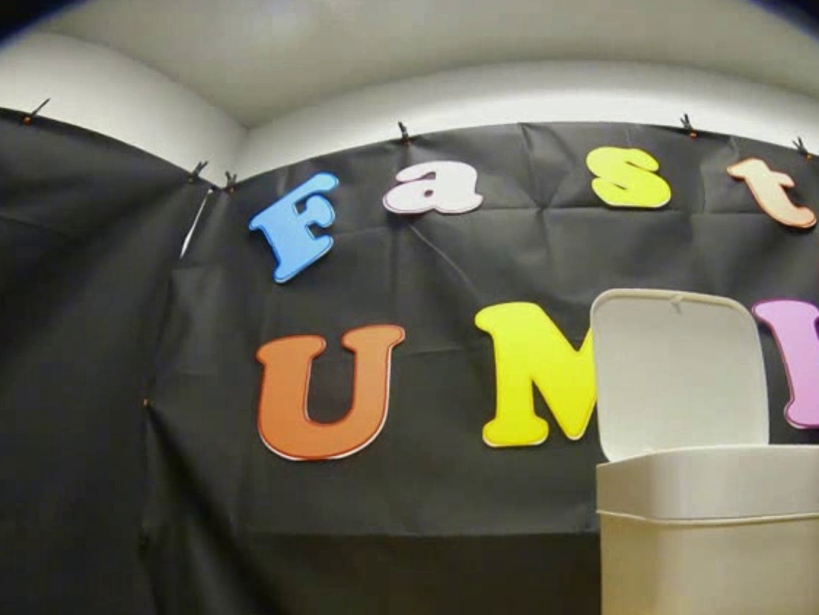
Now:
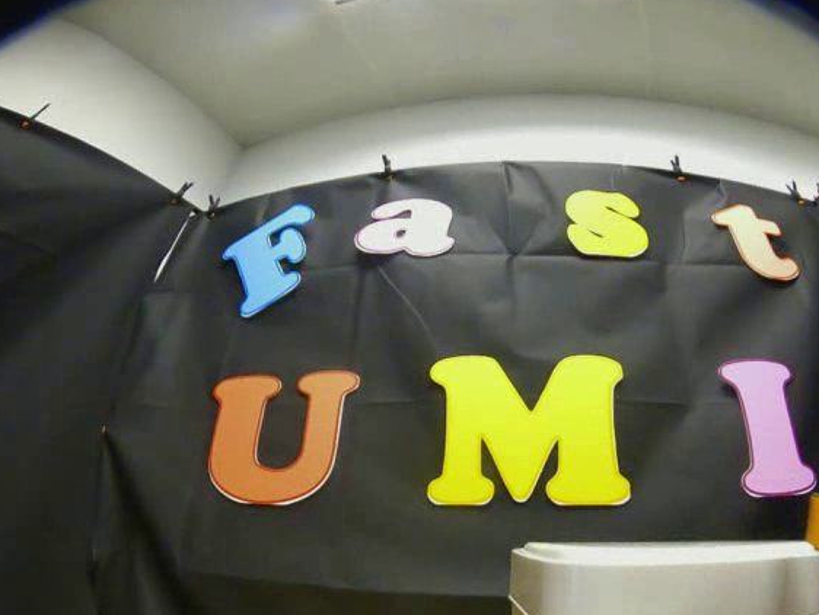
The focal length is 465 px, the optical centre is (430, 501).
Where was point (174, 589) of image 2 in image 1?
[232, 554]
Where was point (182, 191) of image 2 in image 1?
[198, 170]
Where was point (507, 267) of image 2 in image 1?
[538, 220]
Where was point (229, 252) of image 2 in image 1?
[255, 223]
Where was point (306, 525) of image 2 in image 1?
[364, 477]
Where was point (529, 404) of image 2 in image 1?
[575, 345]
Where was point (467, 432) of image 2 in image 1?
[517, 374]
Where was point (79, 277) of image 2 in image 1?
[105, 256]
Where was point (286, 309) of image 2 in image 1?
[321, 272]
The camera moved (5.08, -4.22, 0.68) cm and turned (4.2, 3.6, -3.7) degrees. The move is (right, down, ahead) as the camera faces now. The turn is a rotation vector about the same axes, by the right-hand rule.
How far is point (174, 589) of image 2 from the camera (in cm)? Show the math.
In image 1: (232, 554)
Lens distortion: too large to triangulate
Estimated depth ≈ 76.0 cm
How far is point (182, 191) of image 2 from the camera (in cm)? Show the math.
In image 1: (198, 170)
Lens distortion: too large to triangulate
Estimated depth ≈ 82.4 cm
